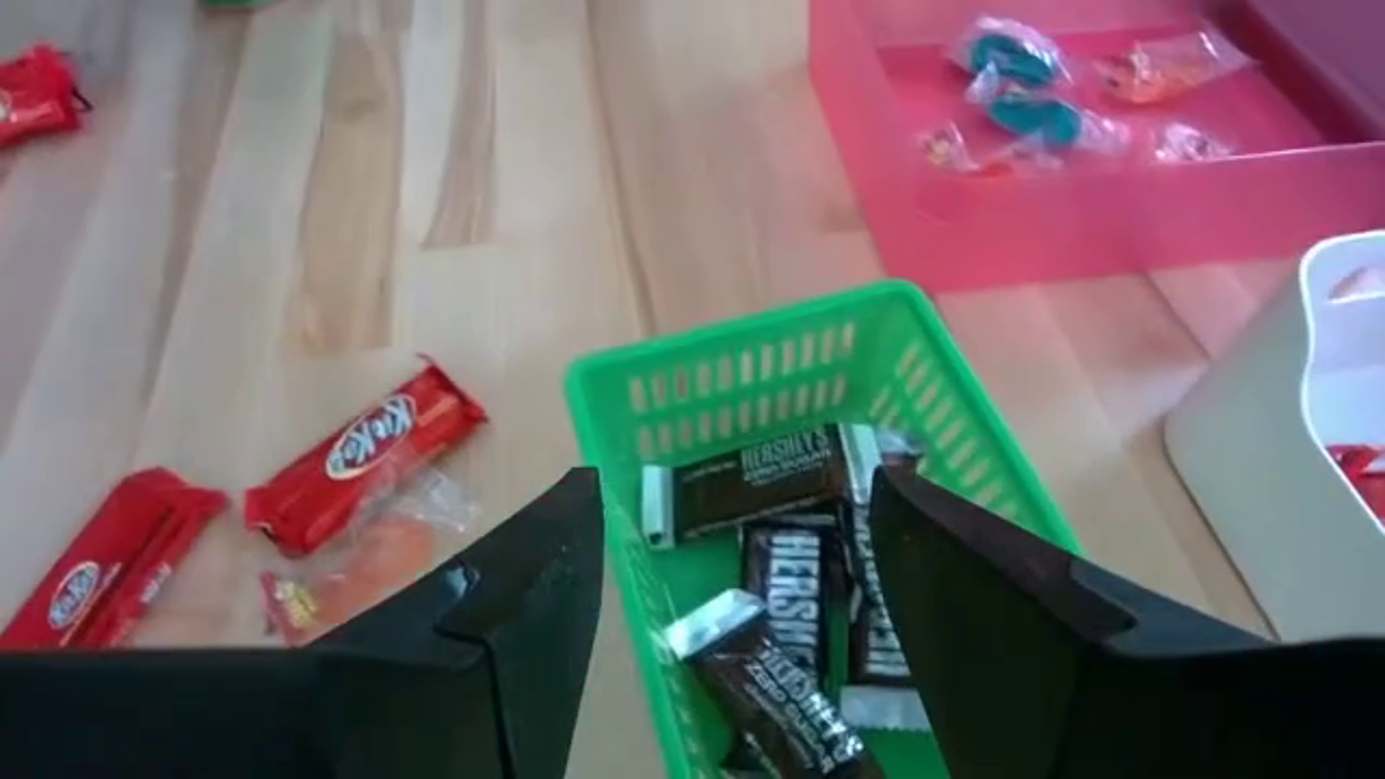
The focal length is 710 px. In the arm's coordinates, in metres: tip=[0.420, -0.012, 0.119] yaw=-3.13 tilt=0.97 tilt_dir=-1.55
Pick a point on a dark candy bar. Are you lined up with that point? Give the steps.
Dark candy bar: pixel (806, 745)
Where the gripper would land if lowered vertically: (734, 664)
Error right in the picture ≈ 0.018 m
Error up in the picture ≈ -0.020 m
Picture right, in the arm's axes = (cos(yaw), sin(yaw)) = (cos(-3.13), sin(-3.13)) = (-1.000, -0.012)
Picture up, in the arm's axes = (-sin(yaw), cos(yaw)) = (0.012, -1.000)
Move = error right · picture right + error up · picture up = 0.018 · (-1.000, -0.012) + (-0.020) · (0.012, -1.000) = (-0.018, 0.020) m
New position = tip + move = (0.420, -0.012) + (-0.018, 0.020) = (0.402, 0.008) m
Length of the move = √((-0.018)² + 0.020²) = 0.027 m
Lined up (within 0.02 m)? 0.027 ≥ 0.02, so no
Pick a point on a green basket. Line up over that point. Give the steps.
Green basket: pixel (849, 358)
Where the gripper would land if lowered vertically: (734, 664)
Error right in the picture ≈ 0.040 m
Error up in the picture ≈ 0.094 m
Picture right, in the arm's axes = (cos(yaw), sin(yaw)) = (cos(-3.13), sin(-3.13)) = (-1.000, -0.012)
Picture up, in the arm's axes = (-sin(yaw), cos(yaw)) = (0.012, -1.000)
Move = error right · picture right + error up · picture up = 0.040 · (-1.000, -0.012) + 0.094 · (0.012, -1.000) = (-0.039, -0.094) m
New position = tip + move = (0.420, -0.012) + (-0.039, -0.094) = (0.381, -0.106) m
Length of the move = √((-0.039)² + (-0.094)²) = 0.102 m
Lined up to begin with (within 0.02 m)? 0.102 ≥ 0.02, so no
